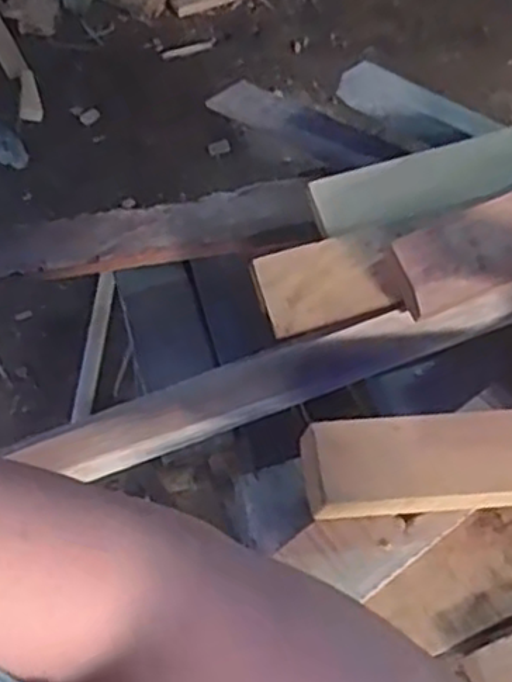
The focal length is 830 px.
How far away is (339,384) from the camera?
0.571 meters

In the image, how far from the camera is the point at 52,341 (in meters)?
1.431

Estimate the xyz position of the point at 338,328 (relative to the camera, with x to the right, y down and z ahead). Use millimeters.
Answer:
(52, -9, 562)

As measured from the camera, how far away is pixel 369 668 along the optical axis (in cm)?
31.8

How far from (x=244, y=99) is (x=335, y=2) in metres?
1.453

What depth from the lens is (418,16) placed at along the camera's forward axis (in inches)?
78.82

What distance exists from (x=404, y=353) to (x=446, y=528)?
0.127 m

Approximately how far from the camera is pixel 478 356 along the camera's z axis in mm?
592

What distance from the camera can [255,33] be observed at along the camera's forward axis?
6.277 feet

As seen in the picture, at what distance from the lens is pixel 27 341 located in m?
1.427

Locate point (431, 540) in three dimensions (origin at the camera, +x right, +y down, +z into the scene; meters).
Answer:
(0.098, 0.115, 0.495)

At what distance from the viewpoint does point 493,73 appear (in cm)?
194.9

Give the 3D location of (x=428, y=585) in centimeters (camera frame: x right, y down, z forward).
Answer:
(9.5, 13.8, 48.7)

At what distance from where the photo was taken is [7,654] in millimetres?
247
